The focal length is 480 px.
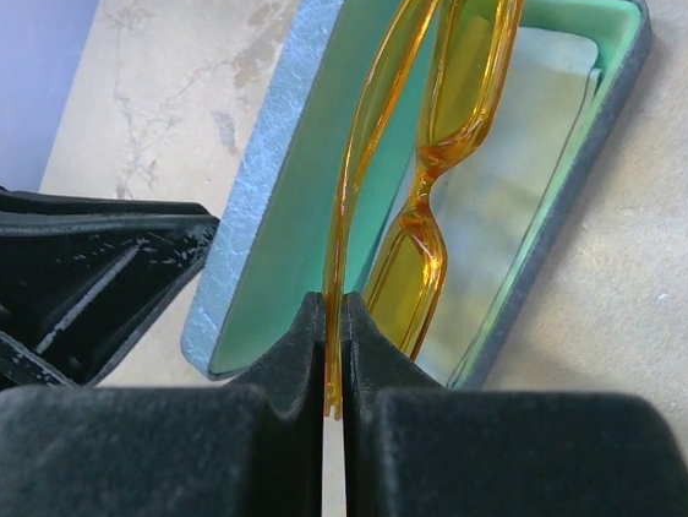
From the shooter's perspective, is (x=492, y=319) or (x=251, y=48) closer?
(x=492, y=319)

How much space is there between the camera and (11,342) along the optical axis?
0.149 m

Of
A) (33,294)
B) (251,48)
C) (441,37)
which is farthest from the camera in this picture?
(251,48)

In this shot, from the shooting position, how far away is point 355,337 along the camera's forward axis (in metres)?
0.105

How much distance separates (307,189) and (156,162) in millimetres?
243

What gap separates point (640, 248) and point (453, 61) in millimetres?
82

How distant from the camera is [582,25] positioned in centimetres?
15.8

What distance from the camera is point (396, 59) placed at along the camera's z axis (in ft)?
0.444

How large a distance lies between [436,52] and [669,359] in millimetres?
114

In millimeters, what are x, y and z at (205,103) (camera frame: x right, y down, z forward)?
(-93, -103, 317)

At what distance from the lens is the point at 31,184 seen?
0.536m

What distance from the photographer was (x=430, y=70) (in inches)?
5.49

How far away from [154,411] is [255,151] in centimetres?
11.8

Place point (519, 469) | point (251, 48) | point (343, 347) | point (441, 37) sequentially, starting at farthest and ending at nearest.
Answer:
point (251, 48), point (441, 37), point (343, 347), point (519, 469)

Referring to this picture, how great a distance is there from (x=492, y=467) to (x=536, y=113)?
6.68 inches

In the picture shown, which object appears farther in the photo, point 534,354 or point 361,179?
point 534,354

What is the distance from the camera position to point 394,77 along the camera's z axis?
0.136 metres

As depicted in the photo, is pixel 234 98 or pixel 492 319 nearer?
pixel 492 319

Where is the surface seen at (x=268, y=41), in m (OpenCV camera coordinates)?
(-0.045, -0.128, 0.281)

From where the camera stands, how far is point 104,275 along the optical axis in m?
0.171

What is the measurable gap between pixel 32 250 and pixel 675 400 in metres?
0.205

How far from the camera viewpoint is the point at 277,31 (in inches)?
10.88

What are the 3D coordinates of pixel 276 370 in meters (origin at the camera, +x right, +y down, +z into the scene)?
(-0.012, 0.020, 0.087)
